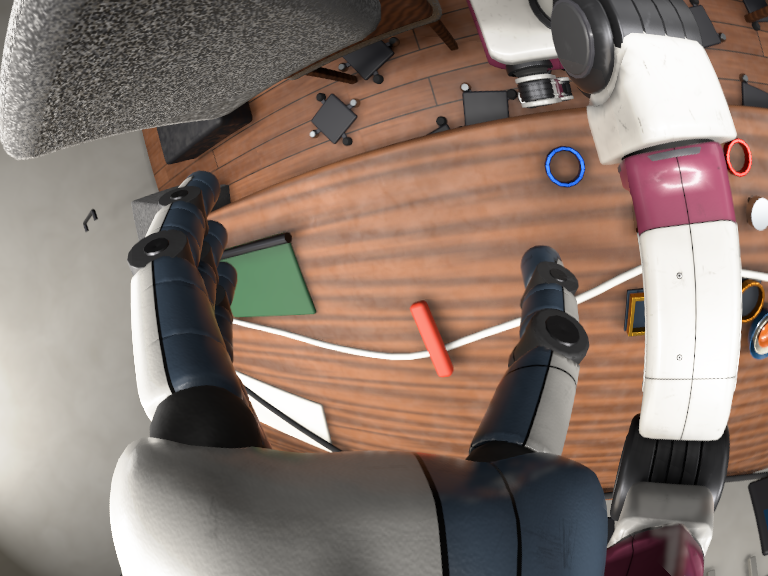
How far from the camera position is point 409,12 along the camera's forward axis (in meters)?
0.58

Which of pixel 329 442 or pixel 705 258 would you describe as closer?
pixel 705 258

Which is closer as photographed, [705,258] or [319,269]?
[705,258]

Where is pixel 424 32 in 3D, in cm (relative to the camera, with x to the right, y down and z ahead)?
(16.5, -103.9, 101.4)

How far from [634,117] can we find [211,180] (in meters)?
0.23

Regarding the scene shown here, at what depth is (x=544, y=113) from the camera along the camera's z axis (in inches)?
16.79

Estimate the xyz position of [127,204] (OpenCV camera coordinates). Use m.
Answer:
(-1.932, -0.629, 1.828)

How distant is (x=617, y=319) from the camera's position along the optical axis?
515 mm

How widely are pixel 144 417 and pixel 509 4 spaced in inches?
115.91

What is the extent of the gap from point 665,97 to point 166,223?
24.4cm

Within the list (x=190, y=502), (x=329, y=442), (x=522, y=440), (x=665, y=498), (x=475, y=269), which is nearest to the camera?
(x=190, y=502)

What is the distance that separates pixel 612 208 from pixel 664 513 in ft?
1.59

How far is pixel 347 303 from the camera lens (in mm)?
754

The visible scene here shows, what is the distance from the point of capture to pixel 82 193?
4.855 feet

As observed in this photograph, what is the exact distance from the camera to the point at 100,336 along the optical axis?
159.9 cm

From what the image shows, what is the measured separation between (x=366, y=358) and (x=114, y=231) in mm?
2206

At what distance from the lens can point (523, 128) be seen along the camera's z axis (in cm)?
44.8

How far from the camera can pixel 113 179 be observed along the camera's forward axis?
66.98 inches

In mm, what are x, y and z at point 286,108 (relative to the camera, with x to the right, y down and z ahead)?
(-490, -901, 1393)

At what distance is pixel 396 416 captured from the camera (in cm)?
87.8

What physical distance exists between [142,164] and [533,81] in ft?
8.77

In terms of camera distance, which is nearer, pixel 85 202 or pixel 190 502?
pixel 190 502

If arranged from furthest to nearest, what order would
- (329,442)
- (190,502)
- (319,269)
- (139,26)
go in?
(329,442) → (319,269) → (139,26) → (190,502)
